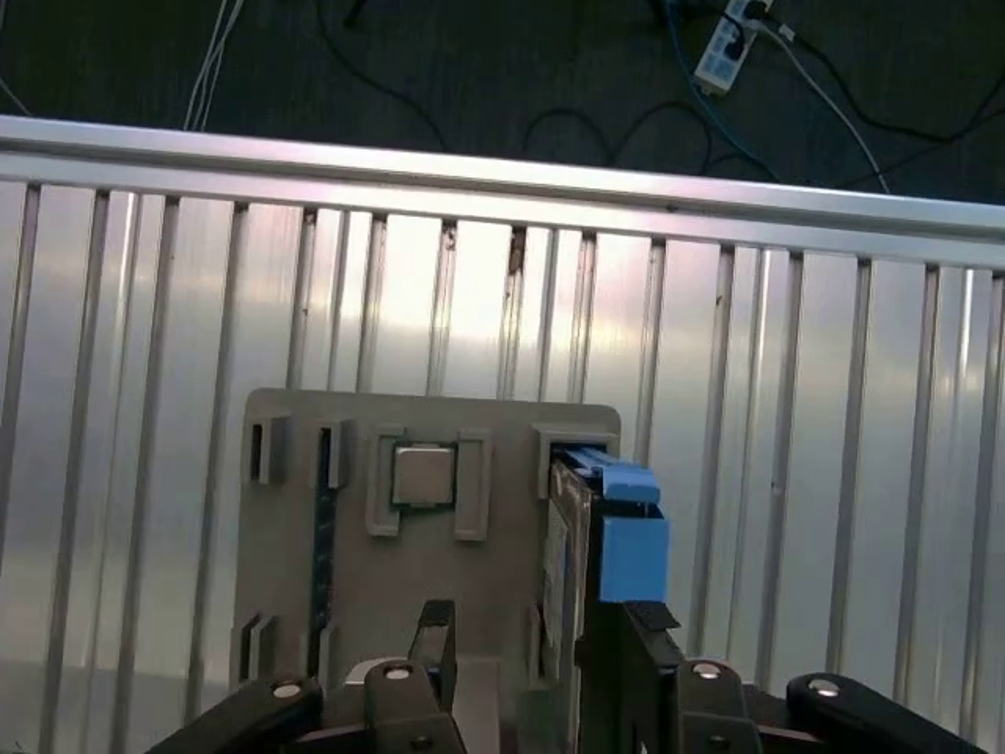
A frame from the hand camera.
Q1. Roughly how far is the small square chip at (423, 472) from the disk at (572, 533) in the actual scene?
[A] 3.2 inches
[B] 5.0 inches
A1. [B]

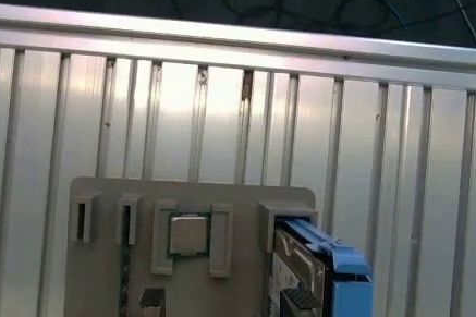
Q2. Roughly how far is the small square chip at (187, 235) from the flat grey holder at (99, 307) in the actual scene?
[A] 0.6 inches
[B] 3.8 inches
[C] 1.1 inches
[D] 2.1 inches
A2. [B]

